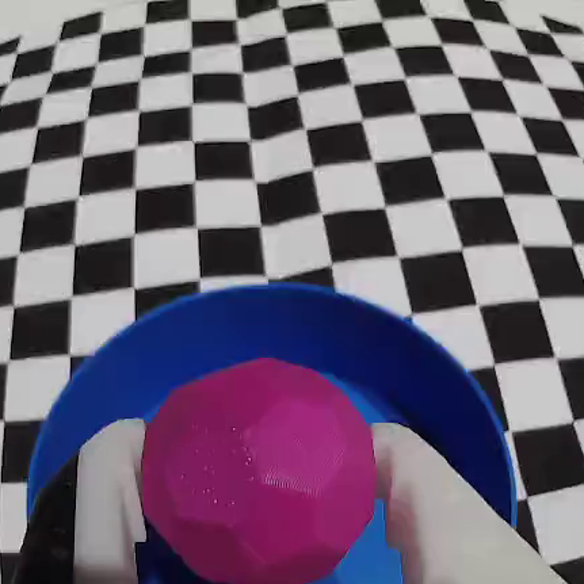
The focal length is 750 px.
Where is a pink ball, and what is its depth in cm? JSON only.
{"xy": [260, 466], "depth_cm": 9.9}
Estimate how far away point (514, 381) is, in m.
0.20
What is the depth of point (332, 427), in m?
0.10
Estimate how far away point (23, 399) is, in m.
0.20
